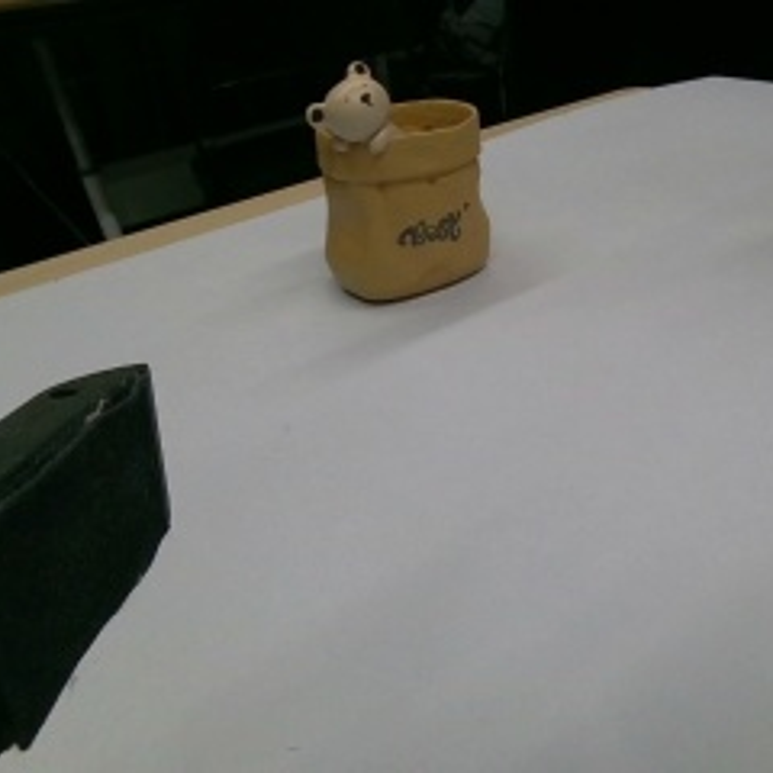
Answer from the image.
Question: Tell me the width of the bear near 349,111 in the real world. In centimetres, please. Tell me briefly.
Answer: The physical width of the bear near 349,111 comes out to 2.9cm.

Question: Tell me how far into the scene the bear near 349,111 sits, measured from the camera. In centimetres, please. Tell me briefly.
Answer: The z-distance from the camera to the bear near 349,111 is 28.6cm.

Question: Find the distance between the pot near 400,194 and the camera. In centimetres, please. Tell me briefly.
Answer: The pot near 400,194 is at a depth of 31.2cm.

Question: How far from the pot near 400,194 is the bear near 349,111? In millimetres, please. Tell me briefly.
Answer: The distance of the bear near 349,111 from the pot near 400,194 is about 43mm.

